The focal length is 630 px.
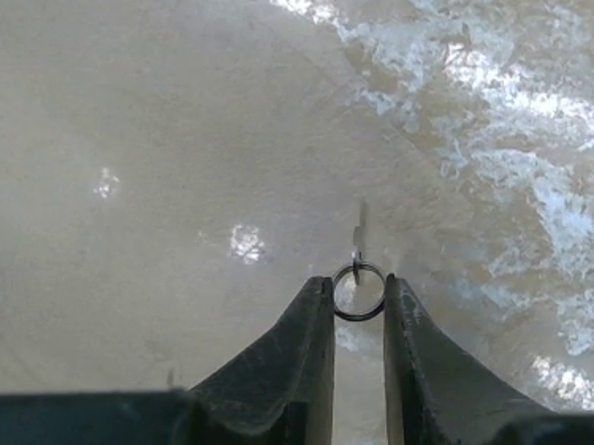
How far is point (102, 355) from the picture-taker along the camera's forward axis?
0.231 m

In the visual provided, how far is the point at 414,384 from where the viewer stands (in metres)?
0.084

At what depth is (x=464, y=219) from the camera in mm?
195

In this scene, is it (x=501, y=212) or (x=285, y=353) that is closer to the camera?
(x=285, y=353)

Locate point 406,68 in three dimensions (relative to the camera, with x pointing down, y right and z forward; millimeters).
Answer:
(-48, 34, 192)

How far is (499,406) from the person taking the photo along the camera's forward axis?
74 millimetres

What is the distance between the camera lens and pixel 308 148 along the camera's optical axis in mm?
203

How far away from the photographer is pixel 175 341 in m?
0.224

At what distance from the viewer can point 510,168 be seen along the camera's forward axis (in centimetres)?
18.9

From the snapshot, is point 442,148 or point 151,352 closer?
point 442,148

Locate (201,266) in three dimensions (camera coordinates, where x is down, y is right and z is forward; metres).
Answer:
(0.015, -0.032, 0.217)

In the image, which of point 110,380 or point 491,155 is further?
point 110,380

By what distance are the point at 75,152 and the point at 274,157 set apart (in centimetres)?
7.0

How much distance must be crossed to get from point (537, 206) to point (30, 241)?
6.85 inches

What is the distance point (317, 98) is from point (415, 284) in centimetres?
6.8

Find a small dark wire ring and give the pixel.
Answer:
(357,292)

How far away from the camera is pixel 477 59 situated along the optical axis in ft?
0.612

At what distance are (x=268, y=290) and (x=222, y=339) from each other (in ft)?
0.081
